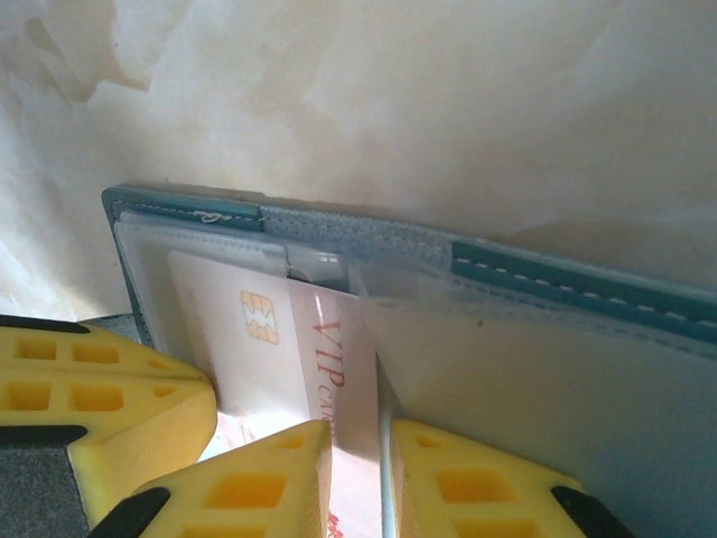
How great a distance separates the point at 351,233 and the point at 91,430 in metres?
0.061

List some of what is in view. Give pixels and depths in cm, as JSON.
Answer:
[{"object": "holder", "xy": [560, 280], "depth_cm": 6.2}, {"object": "card", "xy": [213, 325], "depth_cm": 10.5}]

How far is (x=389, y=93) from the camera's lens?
6.8 cm

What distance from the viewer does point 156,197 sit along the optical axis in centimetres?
10.7

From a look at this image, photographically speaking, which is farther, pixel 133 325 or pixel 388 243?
pixel 133 325

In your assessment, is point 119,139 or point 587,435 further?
point 119,139

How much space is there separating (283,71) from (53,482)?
0.082m

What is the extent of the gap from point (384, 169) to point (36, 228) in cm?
14.8

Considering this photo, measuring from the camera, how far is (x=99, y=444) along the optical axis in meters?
0.079

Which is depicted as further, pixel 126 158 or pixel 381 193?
pixel 126 158

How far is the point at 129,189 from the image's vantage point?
0.372 ft

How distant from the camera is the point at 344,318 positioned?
0.273 ft

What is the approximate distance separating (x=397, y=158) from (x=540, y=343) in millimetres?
36

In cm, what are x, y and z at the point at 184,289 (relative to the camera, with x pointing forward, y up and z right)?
(10.7, -0.4, -4.2)

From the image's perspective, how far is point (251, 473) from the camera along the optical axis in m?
0.070

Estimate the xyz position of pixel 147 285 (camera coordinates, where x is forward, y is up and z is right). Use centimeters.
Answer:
(11.5, -0.3, -5.5)

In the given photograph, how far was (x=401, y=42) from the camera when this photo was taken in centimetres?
6.3

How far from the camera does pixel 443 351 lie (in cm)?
7.5
